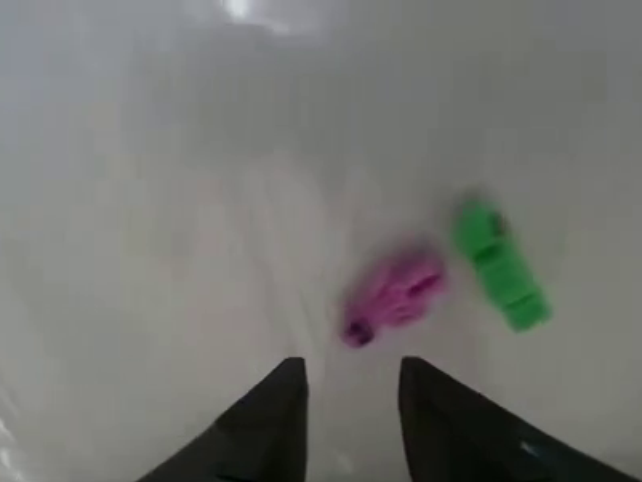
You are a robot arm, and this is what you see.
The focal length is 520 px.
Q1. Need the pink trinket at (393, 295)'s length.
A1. 2.8 cm.

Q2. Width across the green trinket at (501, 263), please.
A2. 1.1 cm.

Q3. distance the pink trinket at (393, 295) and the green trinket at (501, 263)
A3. 2.7 cm.

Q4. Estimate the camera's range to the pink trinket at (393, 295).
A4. 13.0 cm.

